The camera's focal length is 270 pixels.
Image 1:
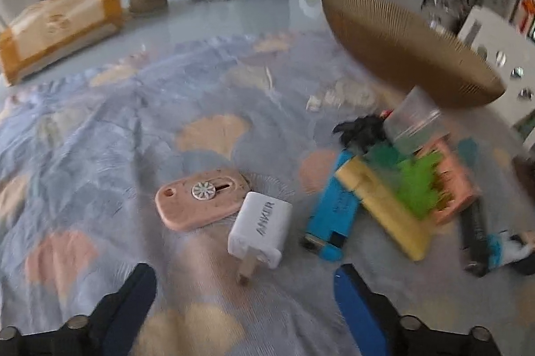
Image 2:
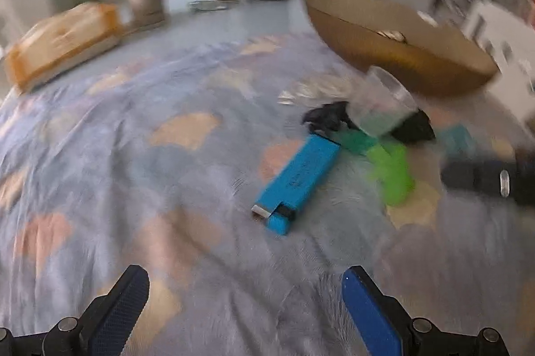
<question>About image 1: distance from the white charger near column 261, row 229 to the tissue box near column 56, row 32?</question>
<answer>They're about 36.4 centimeters apart.</answer>
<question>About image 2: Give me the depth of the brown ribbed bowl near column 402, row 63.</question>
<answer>Somewhere near 18.8 centimeters.</answer>
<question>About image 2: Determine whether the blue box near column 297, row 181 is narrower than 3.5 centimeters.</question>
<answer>yes</answer>
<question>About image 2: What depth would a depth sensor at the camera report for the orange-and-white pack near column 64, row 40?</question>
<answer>I'd estimate 28.7 centimeters.</answer>
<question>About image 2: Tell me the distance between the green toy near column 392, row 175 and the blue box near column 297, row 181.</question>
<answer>The distance is about 6.0 centimeters.</answer>
